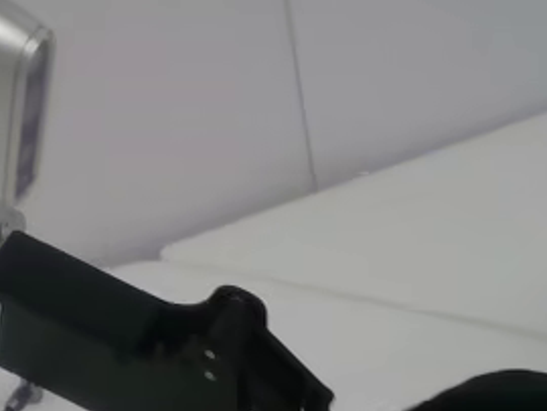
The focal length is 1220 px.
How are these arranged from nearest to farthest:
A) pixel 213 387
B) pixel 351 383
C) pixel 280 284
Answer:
1. pixel 213 387
2. pixel 351 383
3. pixel 280 284

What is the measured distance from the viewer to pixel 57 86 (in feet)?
2.875

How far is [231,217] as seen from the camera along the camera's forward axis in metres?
0.984

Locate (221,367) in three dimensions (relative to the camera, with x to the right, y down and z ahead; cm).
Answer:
(-1.6, 4.9, 37.1)

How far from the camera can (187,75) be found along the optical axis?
0.941 m

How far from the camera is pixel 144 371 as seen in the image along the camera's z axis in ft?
1.242

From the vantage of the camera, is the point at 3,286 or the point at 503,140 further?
the point at 503,140

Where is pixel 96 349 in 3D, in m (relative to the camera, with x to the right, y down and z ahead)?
(-0.056, 0.045, 0.381)

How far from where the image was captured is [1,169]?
472mm

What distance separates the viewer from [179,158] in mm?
948

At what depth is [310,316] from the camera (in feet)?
2.300

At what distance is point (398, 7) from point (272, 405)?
0.723m

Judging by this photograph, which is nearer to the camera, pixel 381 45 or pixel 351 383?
pixel 351 383

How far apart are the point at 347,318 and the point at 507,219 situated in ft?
0.673

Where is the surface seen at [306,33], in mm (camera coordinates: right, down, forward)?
(27, -139, 1004)

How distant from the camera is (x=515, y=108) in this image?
116.3cm

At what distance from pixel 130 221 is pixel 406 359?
0.371 metres

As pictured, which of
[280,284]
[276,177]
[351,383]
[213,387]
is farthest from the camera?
[276,177]

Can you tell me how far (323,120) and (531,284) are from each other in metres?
0.369

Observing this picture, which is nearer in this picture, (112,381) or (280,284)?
(112,381)

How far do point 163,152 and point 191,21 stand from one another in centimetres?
10.1

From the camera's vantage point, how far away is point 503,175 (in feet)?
3.210

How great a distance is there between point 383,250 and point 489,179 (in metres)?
0.185
